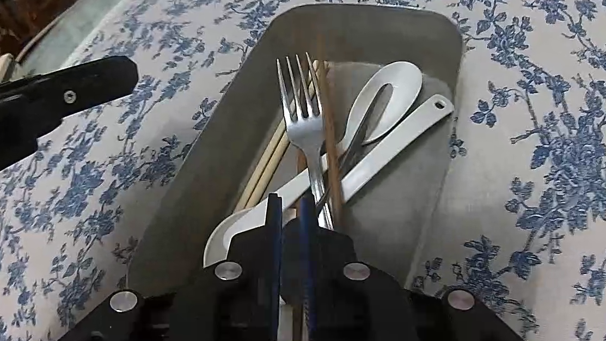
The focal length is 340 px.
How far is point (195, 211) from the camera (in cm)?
17.7
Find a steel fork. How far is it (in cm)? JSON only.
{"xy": [304, 122], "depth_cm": 19.8}
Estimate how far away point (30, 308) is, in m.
0.20
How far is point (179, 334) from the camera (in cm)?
5.6
